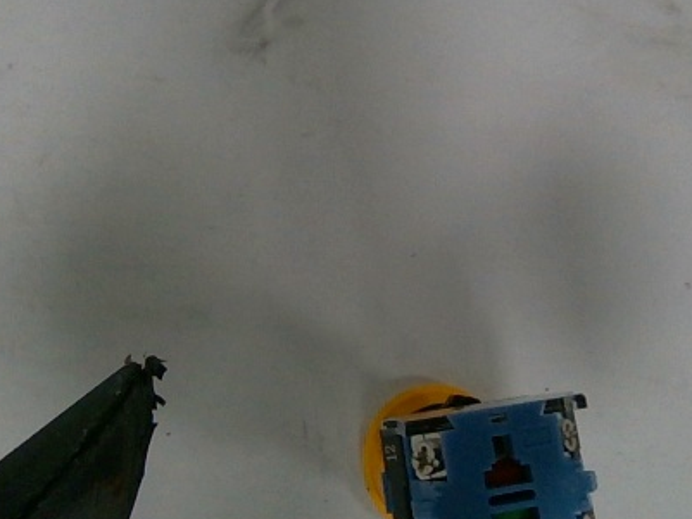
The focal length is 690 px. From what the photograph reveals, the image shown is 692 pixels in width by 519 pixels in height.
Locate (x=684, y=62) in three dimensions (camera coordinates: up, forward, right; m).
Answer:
(0.064, 0.216, 0.110)

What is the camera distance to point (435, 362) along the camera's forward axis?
0.191 m

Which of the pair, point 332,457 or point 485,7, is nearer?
point 332,457

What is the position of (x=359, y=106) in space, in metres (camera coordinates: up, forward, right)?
(0.046, 0.205, 0.004)

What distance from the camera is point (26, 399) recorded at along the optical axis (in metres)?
0.182

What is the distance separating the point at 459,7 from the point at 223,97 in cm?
8.0

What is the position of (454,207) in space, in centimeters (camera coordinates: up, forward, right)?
(1.5, 20.0, 3.2)

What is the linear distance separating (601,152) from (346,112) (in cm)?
7.9

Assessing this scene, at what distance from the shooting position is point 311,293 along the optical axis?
0.192 meters

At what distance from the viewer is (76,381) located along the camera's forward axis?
18.4 centimetres

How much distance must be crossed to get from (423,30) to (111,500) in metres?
0.168

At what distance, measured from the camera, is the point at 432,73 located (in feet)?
0.684

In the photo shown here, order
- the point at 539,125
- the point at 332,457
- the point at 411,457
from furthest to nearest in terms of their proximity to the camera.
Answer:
the point at 539,125, the point at 332,457, the point at 411,457

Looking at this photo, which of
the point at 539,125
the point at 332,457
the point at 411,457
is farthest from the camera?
the point at 539,125

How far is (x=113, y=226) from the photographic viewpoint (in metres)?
0.192

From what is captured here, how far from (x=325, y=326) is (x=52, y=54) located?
11.3 centimetres

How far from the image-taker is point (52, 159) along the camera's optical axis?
195 millimetres

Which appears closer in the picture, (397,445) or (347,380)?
(397,445)

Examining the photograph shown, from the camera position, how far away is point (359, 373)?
0.189 meters

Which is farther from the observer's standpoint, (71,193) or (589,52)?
(589,52)

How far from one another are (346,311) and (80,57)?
0.108 metres

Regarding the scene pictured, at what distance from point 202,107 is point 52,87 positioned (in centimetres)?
4.4

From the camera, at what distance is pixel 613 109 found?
8.31 inches
